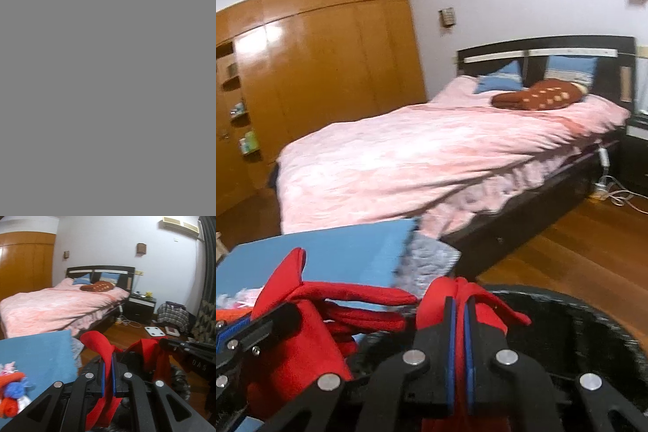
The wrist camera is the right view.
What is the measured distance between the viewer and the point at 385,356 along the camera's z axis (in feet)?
0.902

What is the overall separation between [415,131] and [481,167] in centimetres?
51.6

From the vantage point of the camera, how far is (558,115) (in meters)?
1.201

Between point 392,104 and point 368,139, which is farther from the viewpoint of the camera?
point 392,104

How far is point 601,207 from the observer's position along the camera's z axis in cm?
128.0

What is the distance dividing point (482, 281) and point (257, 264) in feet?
2.652

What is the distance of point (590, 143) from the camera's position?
1211 millimetres

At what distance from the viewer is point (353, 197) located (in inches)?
30.86

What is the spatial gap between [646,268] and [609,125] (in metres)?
0.876

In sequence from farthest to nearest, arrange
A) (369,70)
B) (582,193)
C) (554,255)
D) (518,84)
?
(369,70) > (518,84) > (582,193) > (554,255)

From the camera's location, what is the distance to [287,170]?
105.5 centimetres

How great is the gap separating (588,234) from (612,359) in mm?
1060

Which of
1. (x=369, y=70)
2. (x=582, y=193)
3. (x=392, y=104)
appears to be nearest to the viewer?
(x=582, y=193)

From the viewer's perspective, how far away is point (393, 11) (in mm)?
2774

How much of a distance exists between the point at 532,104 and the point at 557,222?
658mm

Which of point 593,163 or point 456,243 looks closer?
point 456,243

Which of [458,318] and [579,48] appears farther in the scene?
[579,48]

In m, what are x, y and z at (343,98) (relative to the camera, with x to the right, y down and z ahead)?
(-1.094, -1.431, 2.954)

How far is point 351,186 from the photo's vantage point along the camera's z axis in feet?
2.620

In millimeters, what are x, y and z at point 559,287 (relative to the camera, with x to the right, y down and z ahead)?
(478, 266, 912)

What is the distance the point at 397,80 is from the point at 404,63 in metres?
0.261

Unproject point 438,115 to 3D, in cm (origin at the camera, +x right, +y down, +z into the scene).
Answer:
(3.0, -60.0, 154.7)

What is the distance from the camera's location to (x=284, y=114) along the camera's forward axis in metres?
2.630
